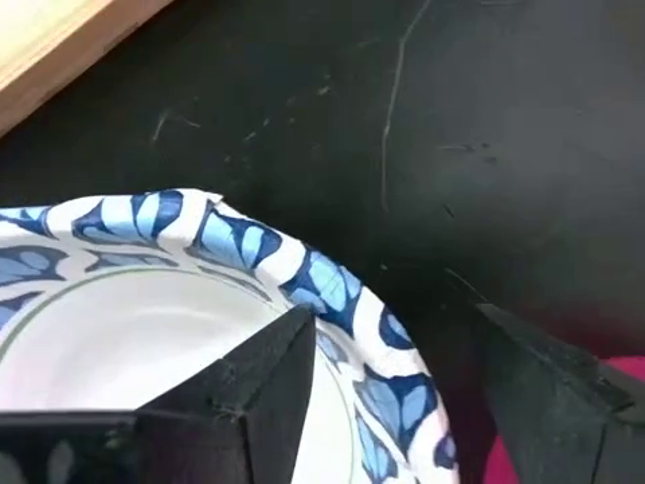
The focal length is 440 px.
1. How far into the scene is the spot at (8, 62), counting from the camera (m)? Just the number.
0.143
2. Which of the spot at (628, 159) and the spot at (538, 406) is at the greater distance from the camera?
spot at (628, 159)
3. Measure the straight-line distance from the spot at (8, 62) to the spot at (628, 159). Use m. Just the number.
0.205
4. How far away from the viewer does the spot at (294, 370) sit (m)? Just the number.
0.084
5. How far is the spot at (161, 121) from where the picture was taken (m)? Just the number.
0.157
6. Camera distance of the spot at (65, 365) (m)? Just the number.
0.155
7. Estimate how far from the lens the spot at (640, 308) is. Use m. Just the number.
0.148
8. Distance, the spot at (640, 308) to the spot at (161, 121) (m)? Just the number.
0.184
